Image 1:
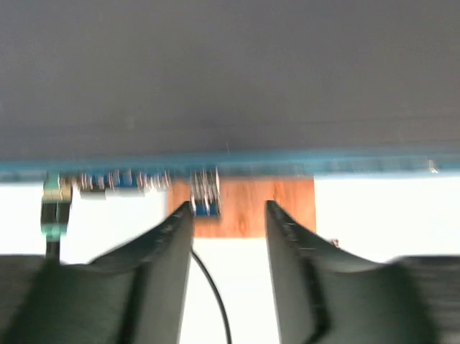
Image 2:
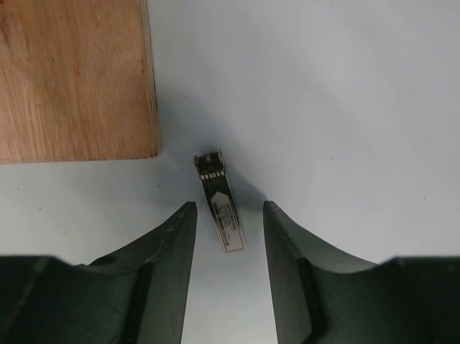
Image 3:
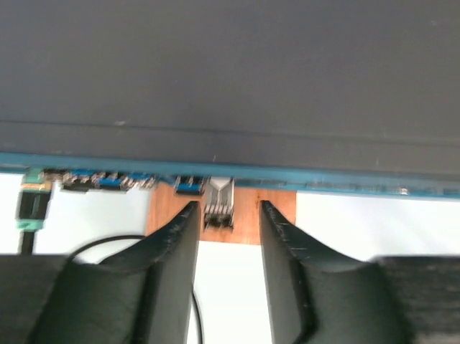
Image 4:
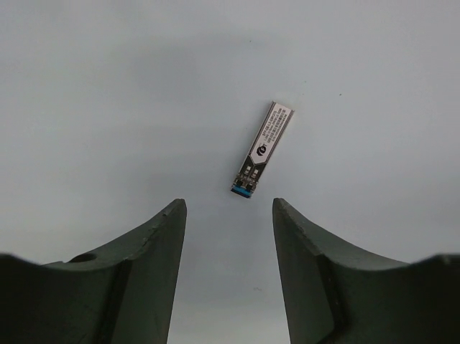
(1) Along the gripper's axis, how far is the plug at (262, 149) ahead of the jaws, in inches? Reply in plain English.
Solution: 1.3 in more.
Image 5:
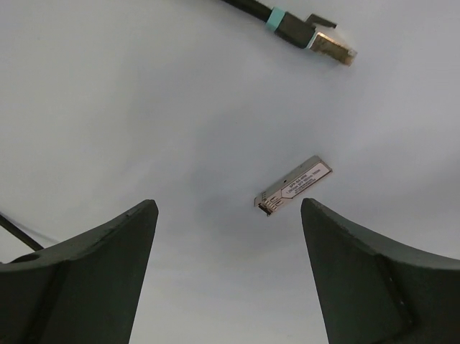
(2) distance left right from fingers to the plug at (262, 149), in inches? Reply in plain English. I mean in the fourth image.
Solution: 0.8 in to the right.
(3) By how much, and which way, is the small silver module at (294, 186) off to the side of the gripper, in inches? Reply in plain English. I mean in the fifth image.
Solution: I'd say 1.7 in to the right.
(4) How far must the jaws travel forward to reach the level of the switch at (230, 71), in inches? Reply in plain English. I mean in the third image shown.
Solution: About 1.8 in, forward only.
